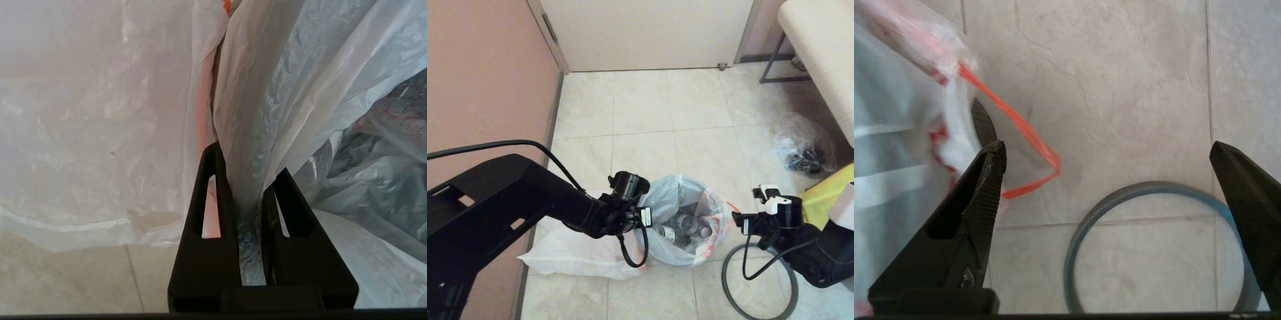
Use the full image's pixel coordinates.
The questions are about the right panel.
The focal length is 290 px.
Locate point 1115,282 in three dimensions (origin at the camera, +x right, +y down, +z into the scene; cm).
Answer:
(6.6, 16.6, 38.4)

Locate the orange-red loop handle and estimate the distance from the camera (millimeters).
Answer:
(1021, 142), 378 millimeters

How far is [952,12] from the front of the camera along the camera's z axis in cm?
37.4

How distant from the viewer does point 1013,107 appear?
37.6 cm

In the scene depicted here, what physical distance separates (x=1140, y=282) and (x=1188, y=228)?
98 millimetres

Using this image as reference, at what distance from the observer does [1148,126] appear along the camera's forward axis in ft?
1.182

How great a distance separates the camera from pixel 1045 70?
0.367m

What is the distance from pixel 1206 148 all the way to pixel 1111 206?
5.67 inches

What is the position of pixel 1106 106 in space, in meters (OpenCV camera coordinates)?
(0.050, -0.068, 0.363)

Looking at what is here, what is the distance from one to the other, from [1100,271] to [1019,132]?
0.708 feet

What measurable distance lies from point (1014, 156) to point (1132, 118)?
0.161 metres

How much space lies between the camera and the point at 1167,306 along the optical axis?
1.259ft

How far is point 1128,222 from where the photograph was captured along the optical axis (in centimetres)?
37.5

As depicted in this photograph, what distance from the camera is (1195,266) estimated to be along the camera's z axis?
0.372 m

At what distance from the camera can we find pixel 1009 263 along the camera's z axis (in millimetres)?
394
